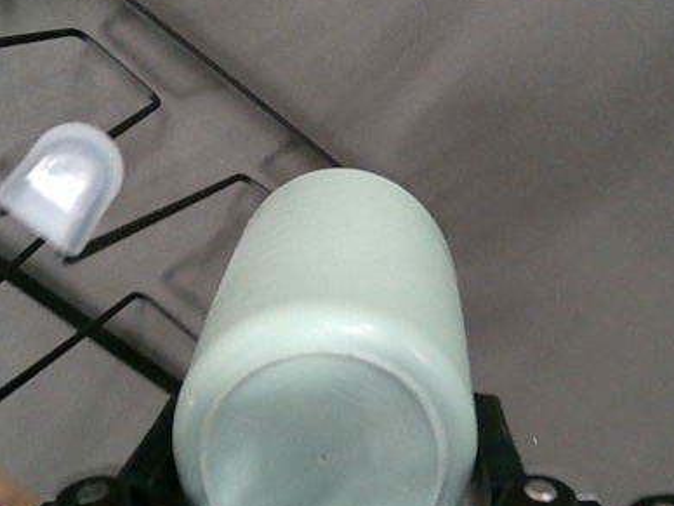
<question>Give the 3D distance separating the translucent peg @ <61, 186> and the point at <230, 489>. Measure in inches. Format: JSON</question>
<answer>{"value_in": 2.7}</answer>
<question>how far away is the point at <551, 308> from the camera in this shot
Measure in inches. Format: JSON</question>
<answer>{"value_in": 12.3}</answer>
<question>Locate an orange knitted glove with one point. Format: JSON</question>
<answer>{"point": null}</answer>
